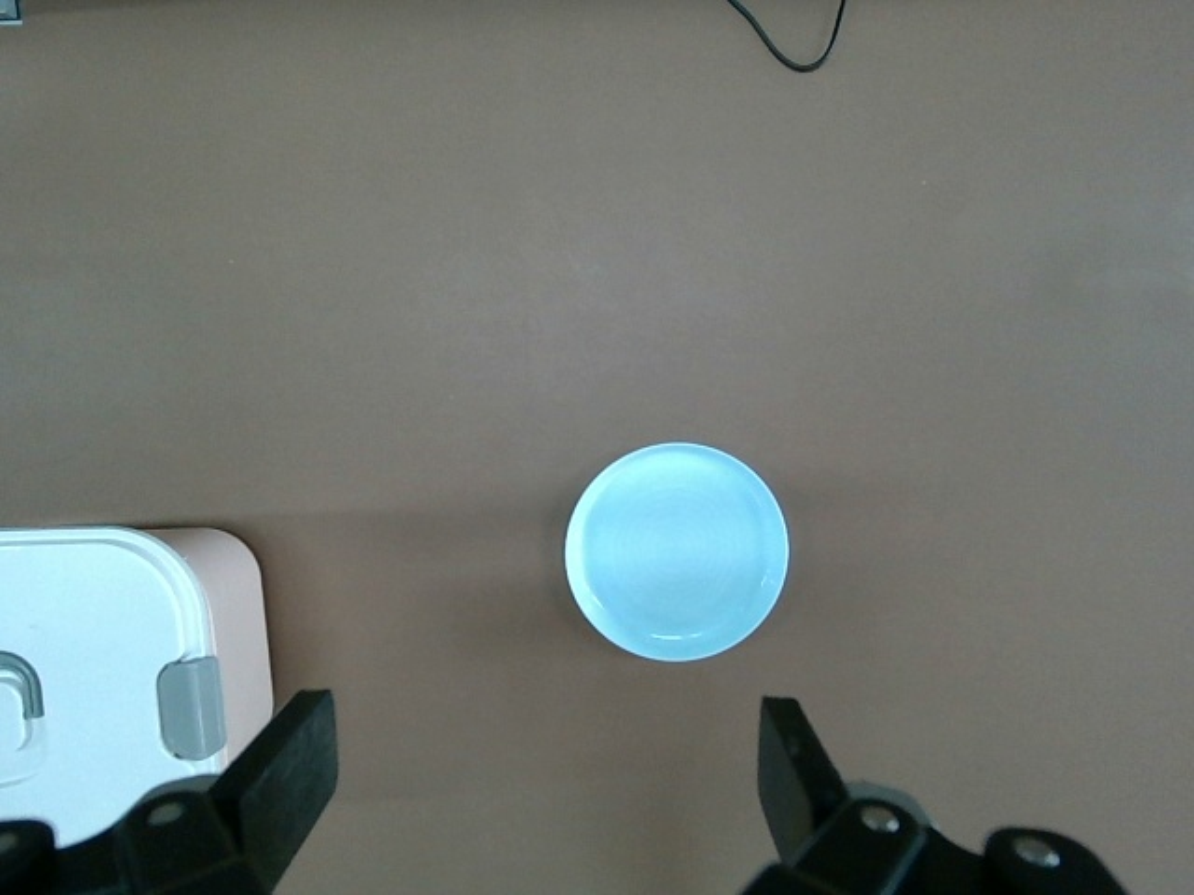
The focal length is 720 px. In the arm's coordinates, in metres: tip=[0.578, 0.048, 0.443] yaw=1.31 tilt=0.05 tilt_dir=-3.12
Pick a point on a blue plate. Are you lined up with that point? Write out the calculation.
Blue plate: at (678, 532)
Spot straight below the gripper: (591, 487)
Gap right in the image: about 0.072 m
Gap up in the image: about -0.041 m
Image right, in the arm's axes = (cos(yaw), sin(yaw)) = (cos(1.31), sin(1.31)) = (0.258, 0.966)
Image up, in the arm's axes = (-sin(yaw), cos(yaw)) = (-0.966, 0.258)
Move = gap right * image right + gap up * image up = 0.072 * (0.258, 0.966) + (-0.041) * (-0.966, 0.258) = (0.058, 0.059) m
Target = tip + move = (0.578, 0.048) + (0.058, 0.059) = (0.636, 0.107) m
Length of the move = sqrt(0.058^2 + 0.059^2) = 0.083 m
Lined up (within 0.02 m)? 0.083 >= 0.02, so no
